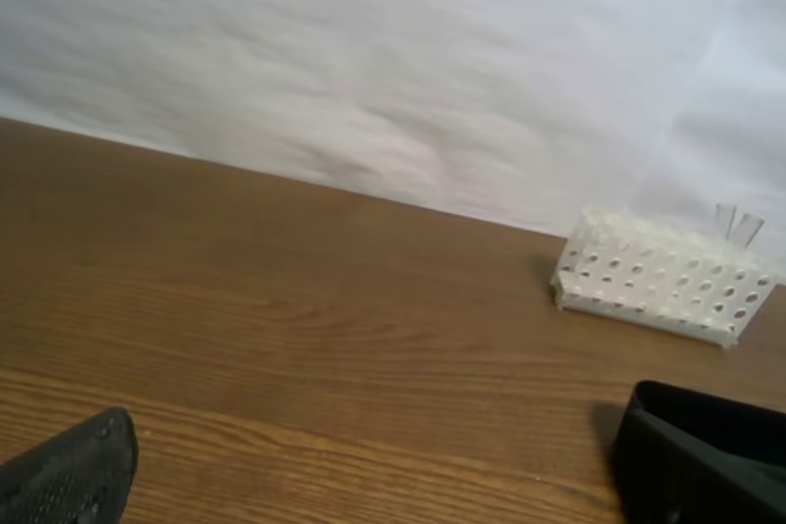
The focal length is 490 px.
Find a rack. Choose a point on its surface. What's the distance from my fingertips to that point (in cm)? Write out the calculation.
Where the fingertips would meet: at (372, 440), depth ≈ 9.6 cm
Rack: at (664, 273), depth ≈ 45.9 cm
Forward = object depth − fingertip depth = 45.9 − 9.6 = 36.3 cm
Right of the fingertips ≈ 27.5 cm
Down from the fingertips ≈ -2.2 cm
Distance = √(forward² + right² + down²) = √(36.3² + 27.5² + (-2.2)²) = 45.6 cm
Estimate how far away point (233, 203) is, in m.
0.547
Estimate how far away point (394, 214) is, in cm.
60.4
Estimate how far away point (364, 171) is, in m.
0.627
